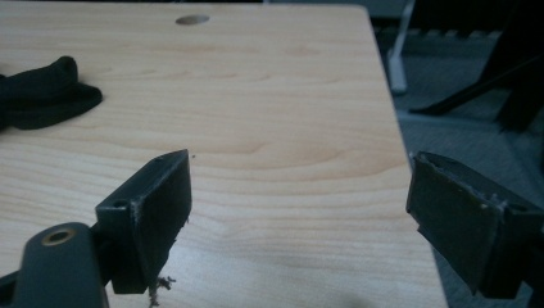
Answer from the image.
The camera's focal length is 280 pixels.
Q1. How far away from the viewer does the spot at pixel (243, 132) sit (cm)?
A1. Approximately 20.4 centimetres.

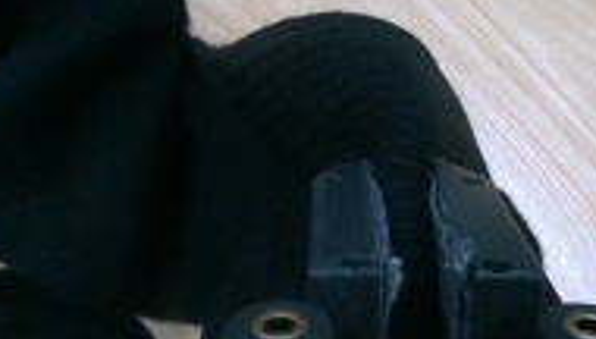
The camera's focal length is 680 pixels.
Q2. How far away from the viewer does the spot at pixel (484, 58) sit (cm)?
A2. Approximately 28.8 centimetres.

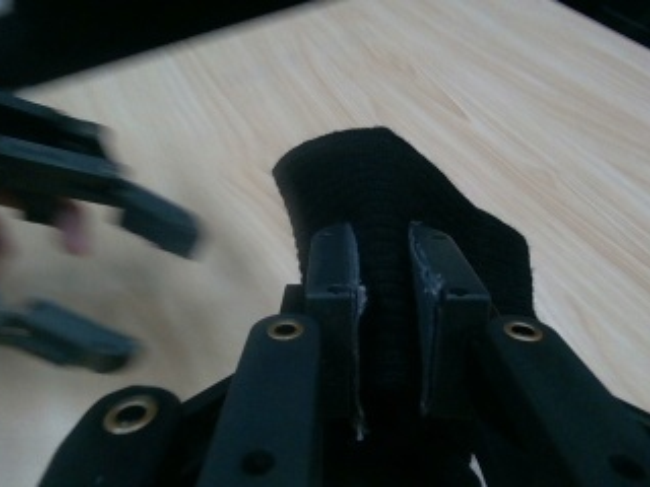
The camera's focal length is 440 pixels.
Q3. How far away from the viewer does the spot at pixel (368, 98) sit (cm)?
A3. Approximately 36.3 centimetres.

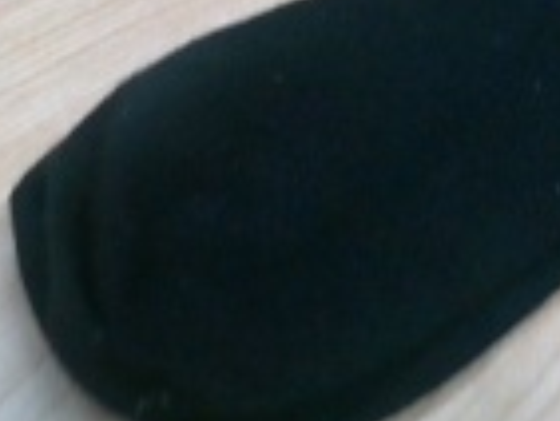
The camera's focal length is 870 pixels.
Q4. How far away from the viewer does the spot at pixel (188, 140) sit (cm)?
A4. Approximately 16.4 centimetres.

